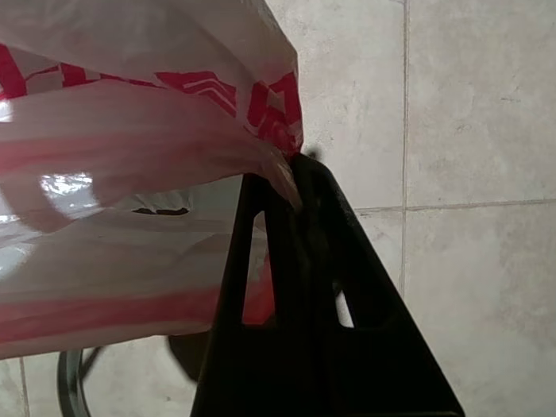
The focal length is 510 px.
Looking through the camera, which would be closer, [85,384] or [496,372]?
[85,384]

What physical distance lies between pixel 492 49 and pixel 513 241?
15.7 cm

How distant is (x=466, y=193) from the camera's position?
422 millimetres

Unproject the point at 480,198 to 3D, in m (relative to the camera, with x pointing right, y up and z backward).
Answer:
(0.162, 0.008, -0.426)

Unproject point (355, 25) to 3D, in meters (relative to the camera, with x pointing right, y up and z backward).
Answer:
(0.057, 0.136, -0.382)

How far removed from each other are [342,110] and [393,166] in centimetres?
6.0

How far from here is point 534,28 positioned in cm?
40.9

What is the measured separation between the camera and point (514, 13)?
40.4 centimetres

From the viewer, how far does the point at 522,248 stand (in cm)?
44.1

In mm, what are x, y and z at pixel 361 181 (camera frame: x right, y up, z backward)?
(63, 21, -405)

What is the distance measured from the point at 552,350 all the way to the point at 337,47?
1.058ft

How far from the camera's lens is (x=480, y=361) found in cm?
45.3

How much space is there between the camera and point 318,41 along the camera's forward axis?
379 mm

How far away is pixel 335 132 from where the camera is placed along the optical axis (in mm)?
394

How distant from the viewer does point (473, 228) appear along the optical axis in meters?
0.43

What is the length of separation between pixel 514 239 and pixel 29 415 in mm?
415

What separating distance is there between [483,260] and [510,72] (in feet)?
0.50

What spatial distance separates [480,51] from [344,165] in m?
0.14

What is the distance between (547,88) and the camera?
0.42 meters
